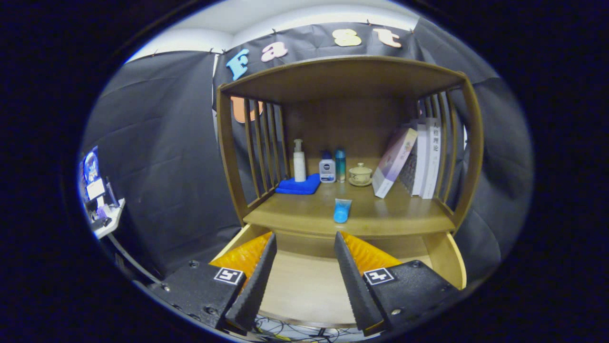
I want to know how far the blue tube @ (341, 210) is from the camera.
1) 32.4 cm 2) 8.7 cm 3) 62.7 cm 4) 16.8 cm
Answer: 1)
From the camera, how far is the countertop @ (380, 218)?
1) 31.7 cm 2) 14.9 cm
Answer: 1)
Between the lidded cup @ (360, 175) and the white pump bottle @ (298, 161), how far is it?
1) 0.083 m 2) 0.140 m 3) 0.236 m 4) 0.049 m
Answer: 3)
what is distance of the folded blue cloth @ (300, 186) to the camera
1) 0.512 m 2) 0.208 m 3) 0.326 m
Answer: 1)
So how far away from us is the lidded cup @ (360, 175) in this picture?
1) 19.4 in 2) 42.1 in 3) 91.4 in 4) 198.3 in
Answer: 1)
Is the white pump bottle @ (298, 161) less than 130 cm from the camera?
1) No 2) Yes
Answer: 2)
